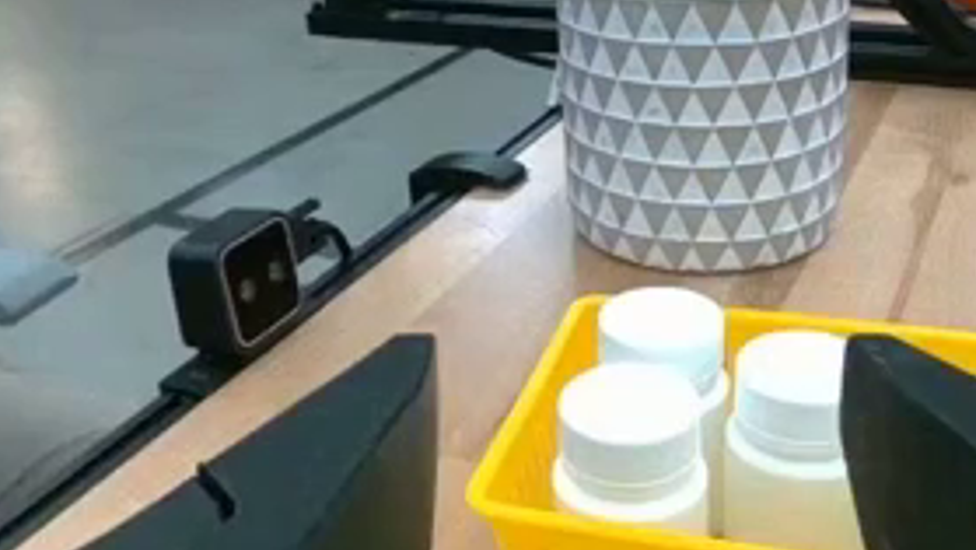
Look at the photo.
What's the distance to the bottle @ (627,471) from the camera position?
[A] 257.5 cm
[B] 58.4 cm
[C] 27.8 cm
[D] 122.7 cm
C
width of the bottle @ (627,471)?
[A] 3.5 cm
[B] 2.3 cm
A
